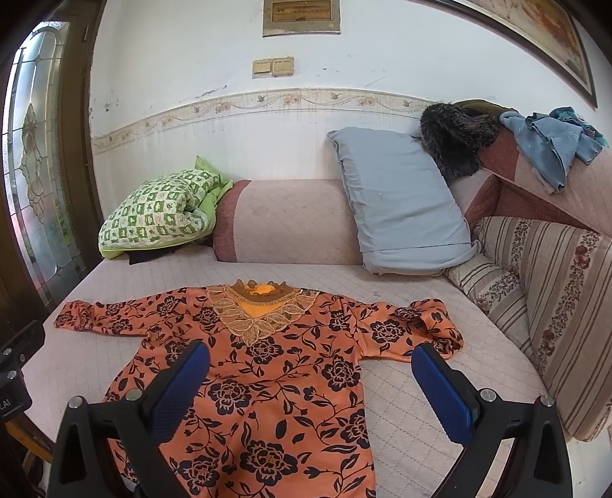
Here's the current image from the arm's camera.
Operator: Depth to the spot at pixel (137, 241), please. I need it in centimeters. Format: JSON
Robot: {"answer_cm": 67.0}
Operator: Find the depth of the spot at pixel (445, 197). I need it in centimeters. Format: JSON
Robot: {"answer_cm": 69.3}
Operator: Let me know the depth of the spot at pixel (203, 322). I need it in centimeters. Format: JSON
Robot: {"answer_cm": 47.1}
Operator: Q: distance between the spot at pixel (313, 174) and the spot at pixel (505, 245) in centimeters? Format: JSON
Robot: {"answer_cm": 74.5}
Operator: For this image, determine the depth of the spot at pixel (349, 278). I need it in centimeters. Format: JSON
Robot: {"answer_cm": 65.2}
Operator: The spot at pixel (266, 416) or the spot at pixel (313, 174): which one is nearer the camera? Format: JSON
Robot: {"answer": "spot at pixel (266, 416)"}
